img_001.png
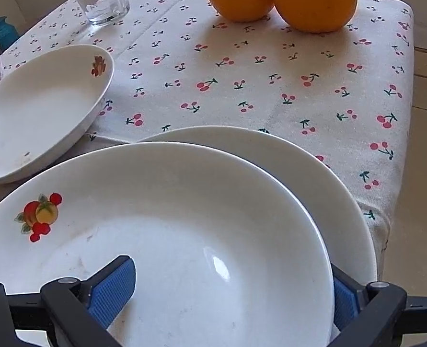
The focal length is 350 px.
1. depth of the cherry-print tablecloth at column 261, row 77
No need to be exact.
29 cm
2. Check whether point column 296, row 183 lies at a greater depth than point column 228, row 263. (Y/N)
Y
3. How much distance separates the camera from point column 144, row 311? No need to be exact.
15 cm
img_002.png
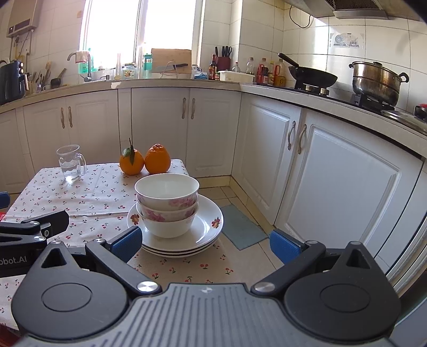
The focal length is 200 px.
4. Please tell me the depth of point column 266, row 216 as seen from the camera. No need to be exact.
116 cm
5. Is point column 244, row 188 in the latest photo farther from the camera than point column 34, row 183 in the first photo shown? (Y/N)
Y
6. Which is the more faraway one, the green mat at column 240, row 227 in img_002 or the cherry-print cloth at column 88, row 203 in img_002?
the green mat
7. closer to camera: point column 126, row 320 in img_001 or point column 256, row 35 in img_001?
point column 126, row 320 in img_001
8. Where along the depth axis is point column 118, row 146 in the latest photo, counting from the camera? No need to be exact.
124 cm
